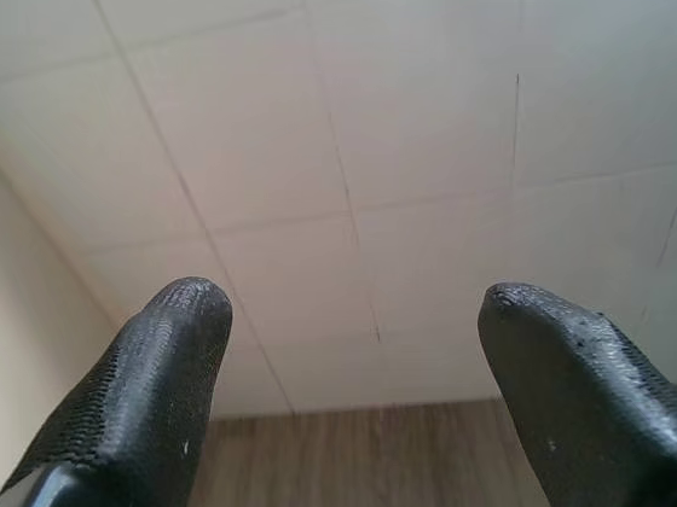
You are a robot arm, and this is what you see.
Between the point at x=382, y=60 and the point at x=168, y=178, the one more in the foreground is the point at x=382, y=60.
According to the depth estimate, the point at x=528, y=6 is 43 centimetres from the camera.
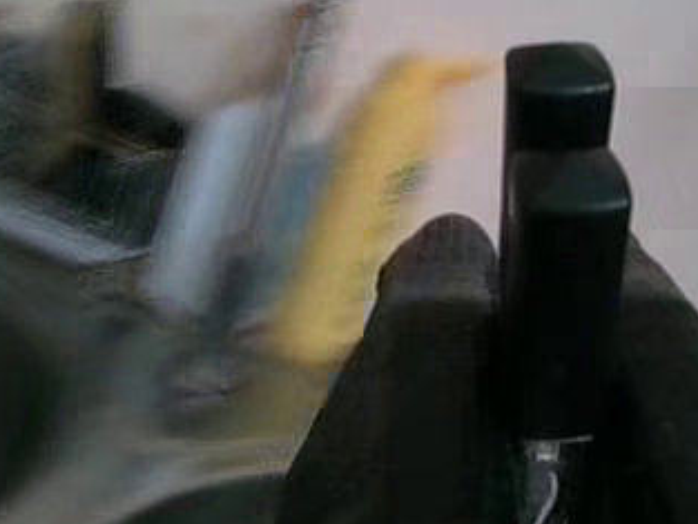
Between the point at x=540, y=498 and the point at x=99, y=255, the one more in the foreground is the point at x=540, y=498.
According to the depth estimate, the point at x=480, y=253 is 9 centimetres from the camera.
